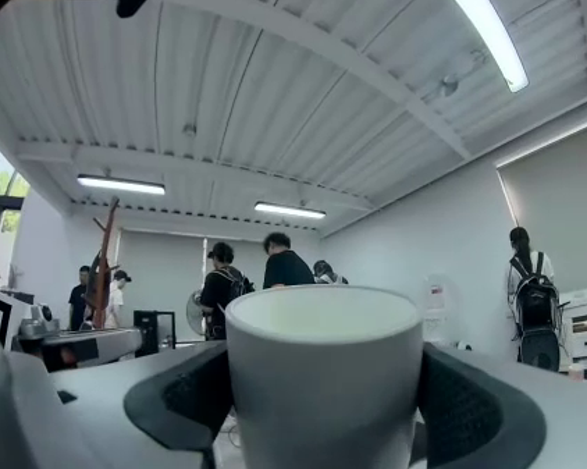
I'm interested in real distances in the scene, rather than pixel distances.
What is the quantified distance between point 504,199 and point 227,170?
3932 millimetres

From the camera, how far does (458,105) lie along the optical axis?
1.745m

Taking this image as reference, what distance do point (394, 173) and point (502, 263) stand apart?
7.102 ft

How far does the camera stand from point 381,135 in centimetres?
237.7

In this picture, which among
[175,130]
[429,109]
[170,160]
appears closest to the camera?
[429,109]

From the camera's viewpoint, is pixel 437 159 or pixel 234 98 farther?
pixel 437 159

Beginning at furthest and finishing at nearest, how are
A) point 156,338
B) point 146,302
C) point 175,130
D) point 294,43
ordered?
point 146,302 > point 156,338 > point 175,130 > point 294,43

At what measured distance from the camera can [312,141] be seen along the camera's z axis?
254.1 cm

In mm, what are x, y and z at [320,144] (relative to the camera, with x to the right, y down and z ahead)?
(331, -1173, 2579)

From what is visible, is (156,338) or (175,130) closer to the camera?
(175,130)

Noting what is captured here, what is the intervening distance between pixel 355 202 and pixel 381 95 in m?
2.259

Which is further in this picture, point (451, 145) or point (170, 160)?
point (170, 160)

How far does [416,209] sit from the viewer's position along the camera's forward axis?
3.298m

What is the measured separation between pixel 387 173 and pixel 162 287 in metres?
5.103

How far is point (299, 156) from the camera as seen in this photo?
283.2cm

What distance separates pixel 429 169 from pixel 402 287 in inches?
83.81

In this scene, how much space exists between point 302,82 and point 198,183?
2384mm

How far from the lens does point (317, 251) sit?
5583 millimetres

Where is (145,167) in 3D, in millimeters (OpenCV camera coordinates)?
(-2025, -894, 2548)

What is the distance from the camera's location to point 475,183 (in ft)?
7.828

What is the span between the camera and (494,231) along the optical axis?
2.107 meters

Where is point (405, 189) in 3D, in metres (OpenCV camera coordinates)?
(1.959, -0.802, 3.336)

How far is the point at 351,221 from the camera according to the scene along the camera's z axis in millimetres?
4663
